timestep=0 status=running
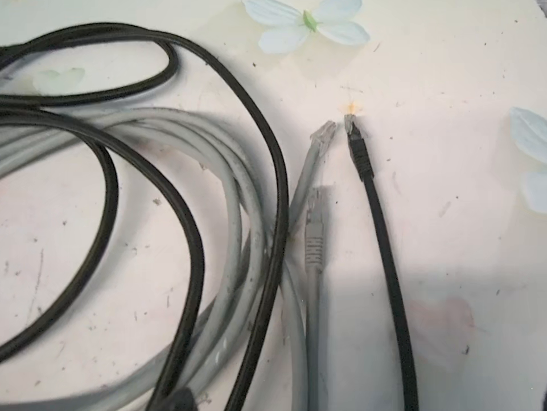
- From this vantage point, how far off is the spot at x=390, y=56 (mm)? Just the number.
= 283
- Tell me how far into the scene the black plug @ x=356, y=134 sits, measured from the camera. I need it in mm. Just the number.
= 230
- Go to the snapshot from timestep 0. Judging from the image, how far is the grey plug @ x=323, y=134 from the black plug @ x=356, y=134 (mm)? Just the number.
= 20
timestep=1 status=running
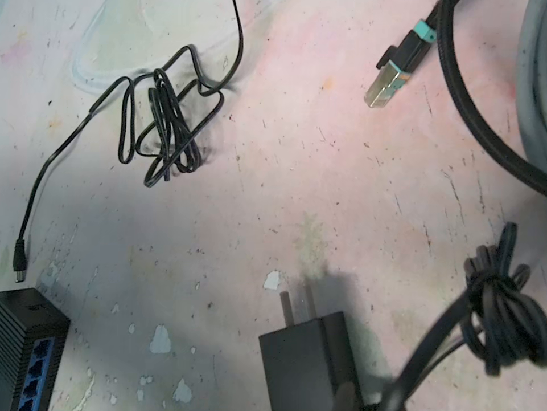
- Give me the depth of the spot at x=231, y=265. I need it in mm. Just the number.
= 244
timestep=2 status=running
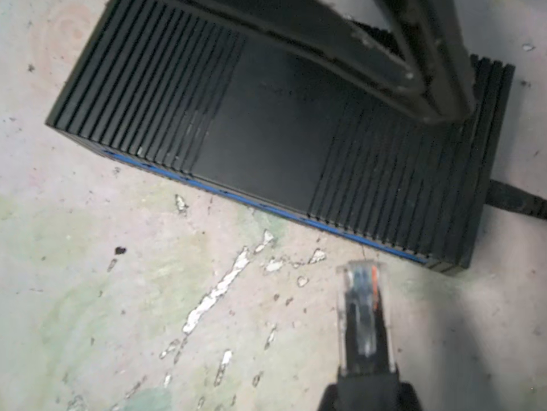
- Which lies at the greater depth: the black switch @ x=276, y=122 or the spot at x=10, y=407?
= spot at x=10, y=407
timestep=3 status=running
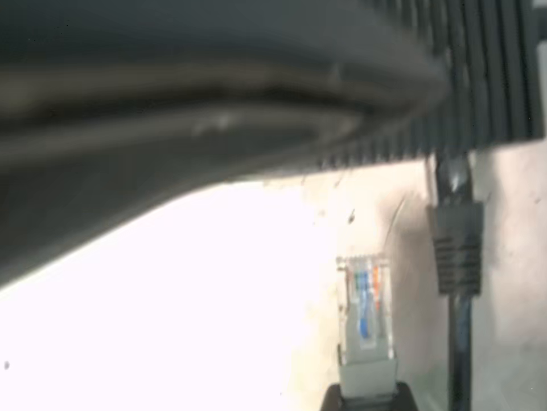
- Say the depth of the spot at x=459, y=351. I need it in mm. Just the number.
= 92
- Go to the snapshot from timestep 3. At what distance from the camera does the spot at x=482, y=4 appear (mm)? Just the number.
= 75
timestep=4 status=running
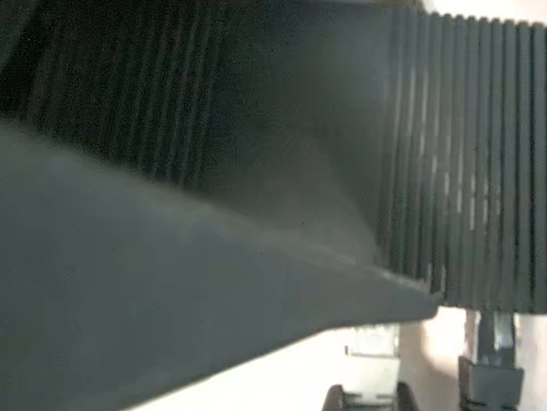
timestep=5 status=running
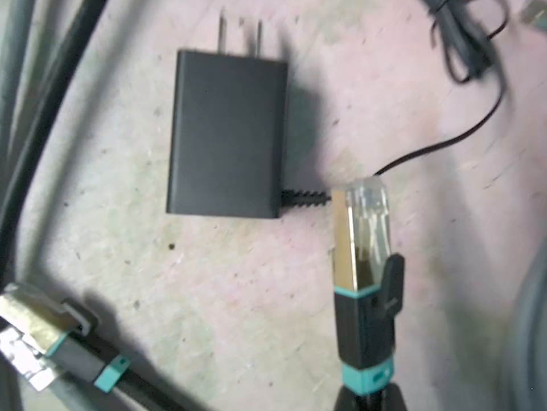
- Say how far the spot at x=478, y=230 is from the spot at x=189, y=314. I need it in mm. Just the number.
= 117
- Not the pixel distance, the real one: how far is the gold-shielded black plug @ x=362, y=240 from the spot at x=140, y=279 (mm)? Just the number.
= 100
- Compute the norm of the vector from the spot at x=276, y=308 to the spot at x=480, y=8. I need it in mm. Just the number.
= 144
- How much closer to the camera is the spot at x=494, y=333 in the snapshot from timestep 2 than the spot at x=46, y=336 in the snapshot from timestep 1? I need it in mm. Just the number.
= 224
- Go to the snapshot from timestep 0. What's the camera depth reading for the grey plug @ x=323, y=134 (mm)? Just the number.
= 235
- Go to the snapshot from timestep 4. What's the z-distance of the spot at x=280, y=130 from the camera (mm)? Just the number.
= 88
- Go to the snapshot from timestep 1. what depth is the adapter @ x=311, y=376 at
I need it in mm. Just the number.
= 171
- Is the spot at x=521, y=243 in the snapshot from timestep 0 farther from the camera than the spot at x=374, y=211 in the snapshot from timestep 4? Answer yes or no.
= Yes.
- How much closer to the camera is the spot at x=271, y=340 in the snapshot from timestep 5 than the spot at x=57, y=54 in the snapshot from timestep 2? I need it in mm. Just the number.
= 31
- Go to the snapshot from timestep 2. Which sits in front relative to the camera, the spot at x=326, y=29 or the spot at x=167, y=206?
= spot at x=326, y=29
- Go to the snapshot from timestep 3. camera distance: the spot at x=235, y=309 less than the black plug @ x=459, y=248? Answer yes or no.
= No.
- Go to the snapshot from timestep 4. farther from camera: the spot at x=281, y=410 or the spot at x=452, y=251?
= spot at x=281, y=410
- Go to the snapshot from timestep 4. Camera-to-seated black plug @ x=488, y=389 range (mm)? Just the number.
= 80
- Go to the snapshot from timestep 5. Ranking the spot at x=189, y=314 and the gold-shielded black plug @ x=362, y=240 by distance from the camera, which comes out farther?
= spot at x=189, y=314
